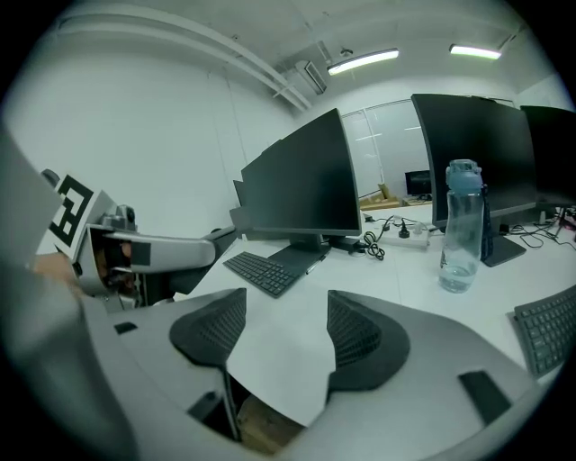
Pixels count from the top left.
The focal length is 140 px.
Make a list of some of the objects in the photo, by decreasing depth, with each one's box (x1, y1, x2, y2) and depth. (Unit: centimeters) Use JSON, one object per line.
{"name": "cardboard box", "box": [359, 184, 400, 211], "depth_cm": 201.5}
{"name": "black computer monitor", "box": [233, 180, 246, 206], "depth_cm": 98.7}
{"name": "black keyboard", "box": [223, 252, 300, 298], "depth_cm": 43.1}
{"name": "black power cable", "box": [364, 227, 385, 261], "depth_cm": 40.0}
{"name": "black computer monitor", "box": [242, 109, 361, 242], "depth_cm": 39.5}

